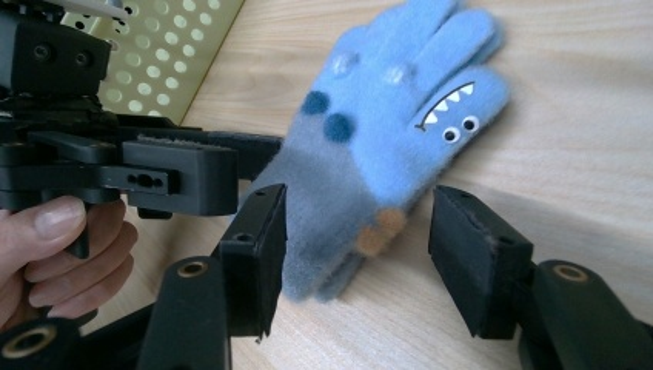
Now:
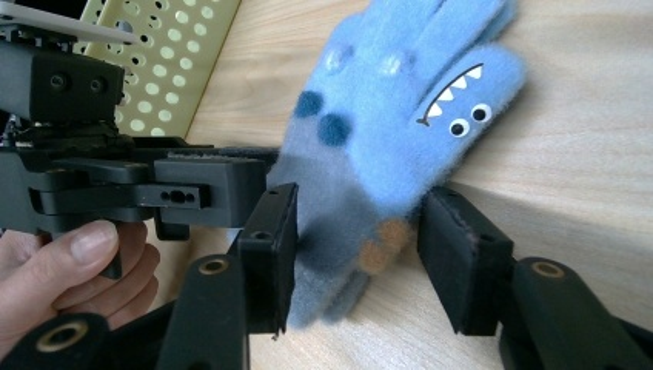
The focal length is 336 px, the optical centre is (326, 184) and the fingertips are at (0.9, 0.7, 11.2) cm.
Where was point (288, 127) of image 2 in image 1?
[293, 122]
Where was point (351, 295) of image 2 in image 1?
[344, 276]
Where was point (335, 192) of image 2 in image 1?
[336, 182]
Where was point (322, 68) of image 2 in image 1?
[329, 72]
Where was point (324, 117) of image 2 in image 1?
[331, 116]
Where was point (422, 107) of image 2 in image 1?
[420, 114]
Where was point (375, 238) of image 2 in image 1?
[373, 223]
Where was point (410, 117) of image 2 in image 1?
[409, 122]
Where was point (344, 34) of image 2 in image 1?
[350, 43]
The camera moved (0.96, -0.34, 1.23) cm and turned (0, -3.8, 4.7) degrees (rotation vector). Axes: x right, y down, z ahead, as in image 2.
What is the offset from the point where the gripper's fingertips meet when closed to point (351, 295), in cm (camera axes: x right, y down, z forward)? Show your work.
Match in image 1: (344, 276)
Lens distortion: small
Without the rotation = (344, 276) rotated by (0, 3.8, -4.7) degrees = (374, 274)
Parallax in x = 374 - 351 = 23 px
Pixels from centre = 374 - 326 = 48 px
Depth = (focal length * move right - pixels from centre * move ahead) / parallax = (336 * 0.96 - 48 * 1.23) / 23 = (322.56 - 59.04) / 23 = 263.52 / 23 = 11.5 cm
Right of the camera = (x - centre x) * depth / focal length = (351 - 326) * 11.5 / 336 = 0.9 cm
Down from the camera = (y - centre y) * depth / focal length = (295 - 184) * 11.5 / 336 = 3.8 cm
From the fingertips = (right, down, depth) - fingertips = (0.9, 3.8, 11.5) - (0.9, 0.7, 11.2) = (0.0, 3.1, 0.3) cm
Would closing now pinch that exact spot? no
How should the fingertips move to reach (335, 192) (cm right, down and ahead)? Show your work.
Match in image 1: (336, 182)
Lens distortion: small
Without the rotation = (336, 182) rotated by (0, 3.8, -4.7) degrees = (358, 180)
Parallax in x = 358 - 335 = 23 px
Pixels from centre = 358 - 326 = 32 px
Depth = (focal length * move right - pixels from centre * move ahead) / parallax = (336 * 0.96 - 32 * 1.23) / 23 = (322.56 - 39.36) / 23 = 283.2 / 23 = 12.3 cm
Right of the camera = (x - centre x) * depth / focal length = (335 - 326) * 12.3 / 336 = 0.3 cm
Down from the camera = (y - centre y) * depth / focal length = (192 - 184) * 12.3 / 336 = 0.3 cm
From the fingertips = (right, down, depth) - fingertips = (0.3, 0.3, 12.3) - (0.9, 0.7, 11.2) = (-0.6, -0.4, 1.1) cm
Would closing now pinch that exact spot? maybe
